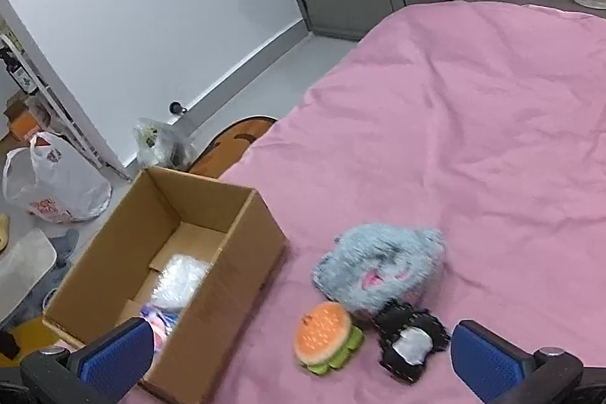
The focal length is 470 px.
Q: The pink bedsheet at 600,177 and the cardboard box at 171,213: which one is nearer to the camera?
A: The pink bedsheet
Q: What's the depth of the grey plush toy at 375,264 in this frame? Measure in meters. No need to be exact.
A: 0.35 meters
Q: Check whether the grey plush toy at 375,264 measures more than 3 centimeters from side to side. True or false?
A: True
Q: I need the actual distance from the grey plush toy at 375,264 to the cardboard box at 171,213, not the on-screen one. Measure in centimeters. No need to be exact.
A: 27 centimeters
